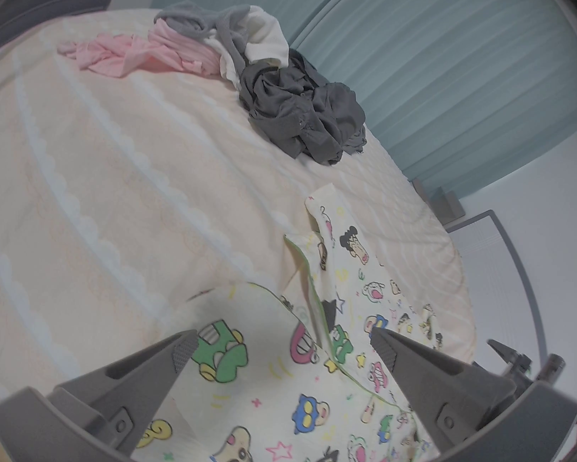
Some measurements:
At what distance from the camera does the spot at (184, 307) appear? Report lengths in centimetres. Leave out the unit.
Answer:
11.3
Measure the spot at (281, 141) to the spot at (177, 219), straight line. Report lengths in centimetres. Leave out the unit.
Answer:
20.1
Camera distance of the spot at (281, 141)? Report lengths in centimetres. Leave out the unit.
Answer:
27.5
